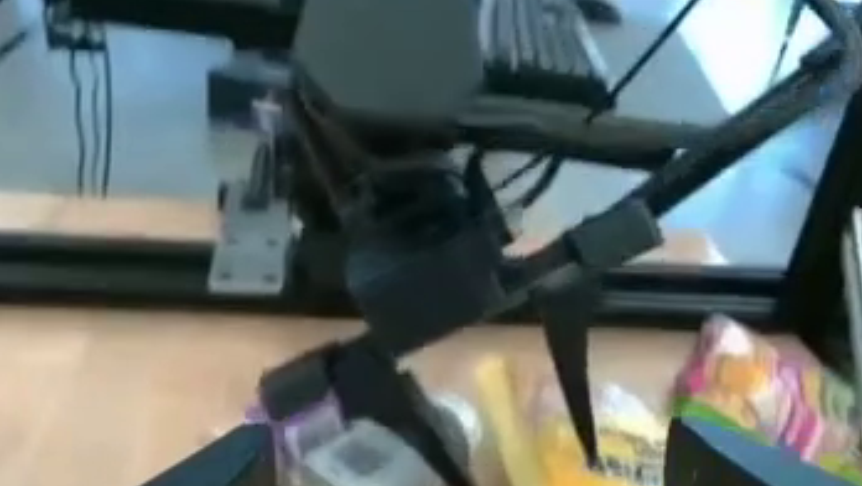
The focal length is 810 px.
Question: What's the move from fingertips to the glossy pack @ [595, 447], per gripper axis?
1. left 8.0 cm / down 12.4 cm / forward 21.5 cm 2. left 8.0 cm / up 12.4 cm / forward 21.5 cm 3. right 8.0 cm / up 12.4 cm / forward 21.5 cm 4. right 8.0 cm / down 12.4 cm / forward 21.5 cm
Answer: 4

